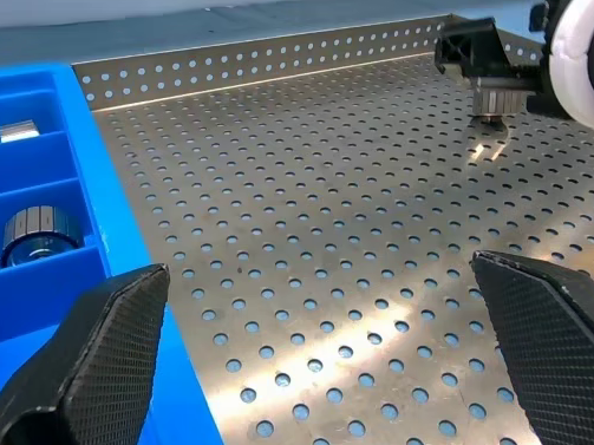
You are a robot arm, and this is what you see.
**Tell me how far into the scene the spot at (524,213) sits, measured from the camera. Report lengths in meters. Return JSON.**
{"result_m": 0.305}

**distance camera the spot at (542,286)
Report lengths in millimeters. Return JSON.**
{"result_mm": 80}

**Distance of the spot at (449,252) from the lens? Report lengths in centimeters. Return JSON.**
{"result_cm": 27.3}

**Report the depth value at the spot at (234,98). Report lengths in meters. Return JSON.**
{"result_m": 0.427}

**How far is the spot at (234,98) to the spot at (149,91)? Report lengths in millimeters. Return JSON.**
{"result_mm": 76}

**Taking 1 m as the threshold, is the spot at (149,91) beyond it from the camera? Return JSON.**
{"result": false}

